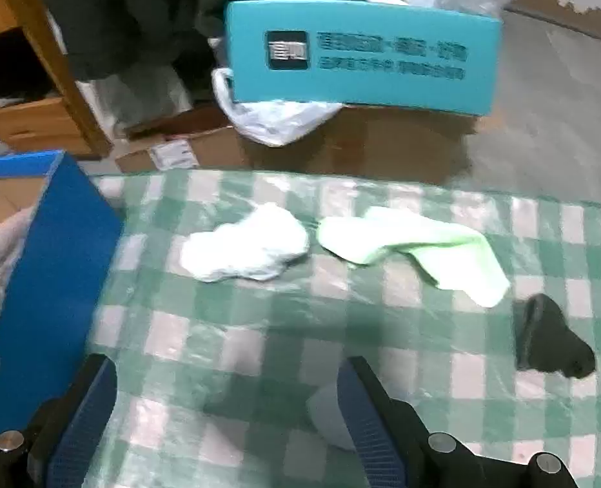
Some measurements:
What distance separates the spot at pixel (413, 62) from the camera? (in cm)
44.3
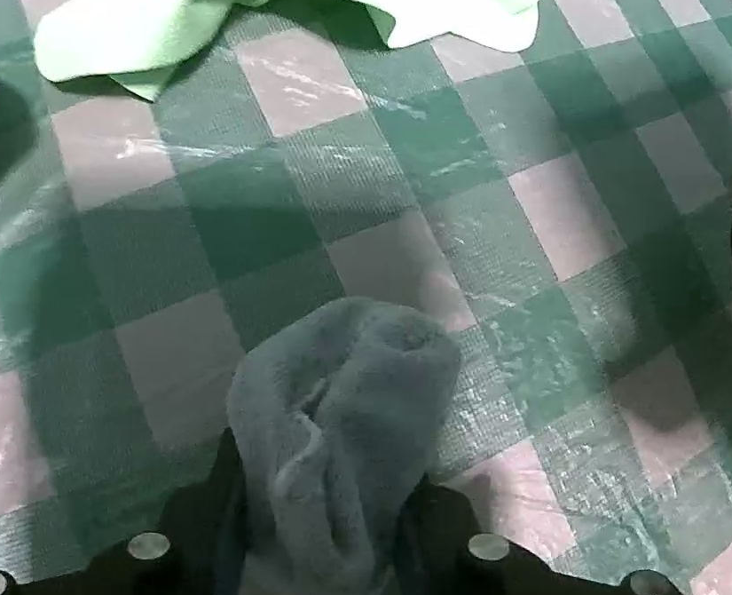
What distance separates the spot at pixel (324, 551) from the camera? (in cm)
7.7
